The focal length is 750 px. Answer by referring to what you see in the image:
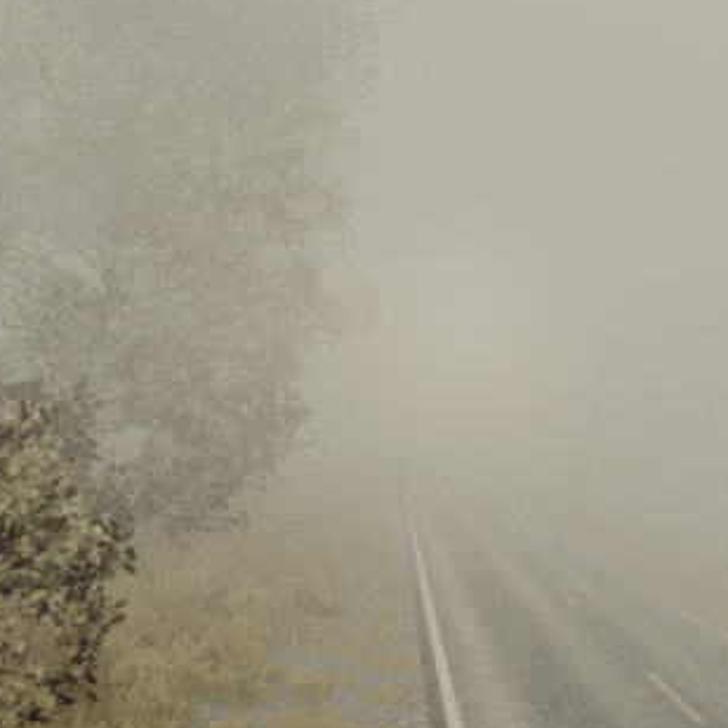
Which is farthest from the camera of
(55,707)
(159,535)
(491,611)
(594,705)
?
(159,535)

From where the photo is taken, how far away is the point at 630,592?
72.0 feet

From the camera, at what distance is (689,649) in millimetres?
15678

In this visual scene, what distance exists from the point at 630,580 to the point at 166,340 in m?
16.9

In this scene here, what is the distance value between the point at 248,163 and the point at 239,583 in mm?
9687

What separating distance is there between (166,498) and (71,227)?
11.3m

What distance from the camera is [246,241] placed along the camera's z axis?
1739 cm

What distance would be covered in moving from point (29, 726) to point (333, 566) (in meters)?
10.8

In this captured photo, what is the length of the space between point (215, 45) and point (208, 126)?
1.99 meters

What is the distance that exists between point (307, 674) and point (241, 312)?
13.7 m

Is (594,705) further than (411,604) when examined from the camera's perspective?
No

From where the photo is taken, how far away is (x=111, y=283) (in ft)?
73.4

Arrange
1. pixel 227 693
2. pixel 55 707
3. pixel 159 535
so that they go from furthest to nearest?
1. pixel 159 535
2. pixel 227 693
3. pixel 55 707

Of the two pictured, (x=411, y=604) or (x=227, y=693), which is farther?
(x=411, y=604)

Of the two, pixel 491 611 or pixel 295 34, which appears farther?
pixel 295 34

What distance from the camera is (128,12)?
54.3ft

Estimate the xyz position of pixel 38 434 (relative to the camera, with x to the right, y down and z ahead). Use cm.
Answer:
(-338, 69, 832)

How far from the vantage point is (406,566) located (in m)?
20.8

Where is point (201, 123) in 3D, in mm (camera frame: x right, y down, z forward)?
(-4005, -6075, 18617)

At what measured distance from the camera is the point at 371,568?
1893cm

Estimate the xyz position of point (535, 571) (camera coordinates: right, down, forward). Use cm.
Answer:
(506, 587, 2225)

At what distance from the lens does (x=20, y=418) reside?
315 inches

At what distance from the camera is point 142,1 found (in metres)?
16.4
